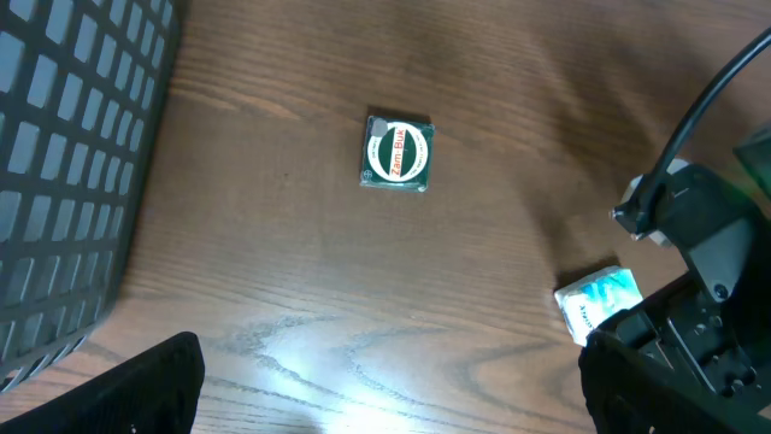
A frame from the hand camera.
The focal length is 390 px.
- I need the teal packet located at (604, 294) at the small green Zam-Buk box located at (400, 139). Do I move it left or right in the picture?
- left
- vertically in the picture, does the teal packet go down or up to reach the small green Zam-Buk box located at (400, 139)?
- up
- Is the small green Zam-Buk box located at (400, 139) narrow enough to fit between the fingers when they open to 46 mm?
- no
